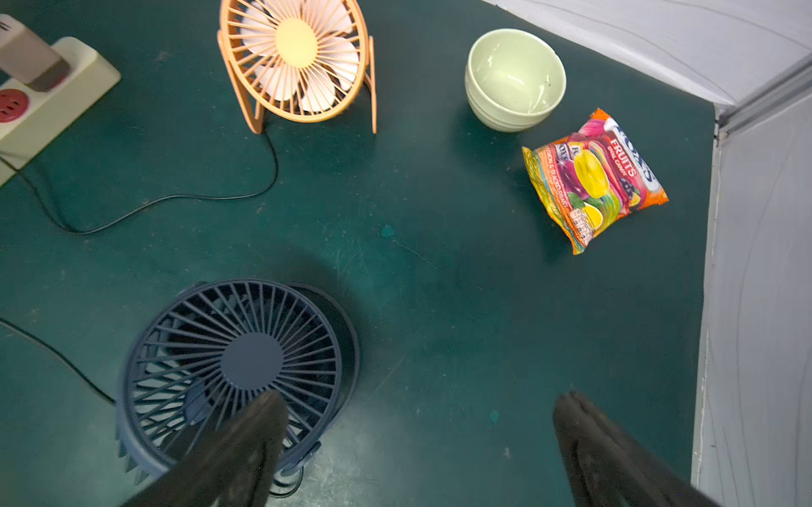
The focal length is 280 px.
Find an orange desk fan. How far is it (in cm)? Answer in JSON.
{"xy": [297, 51], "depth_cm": 28.0}
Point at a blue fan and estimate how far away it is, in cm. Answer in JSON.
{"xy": [243, 336], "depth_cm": 20.0}
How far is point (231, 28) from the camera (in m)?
0.265
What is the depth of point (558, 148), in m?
0.337
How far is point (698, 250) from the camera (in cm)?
37.1
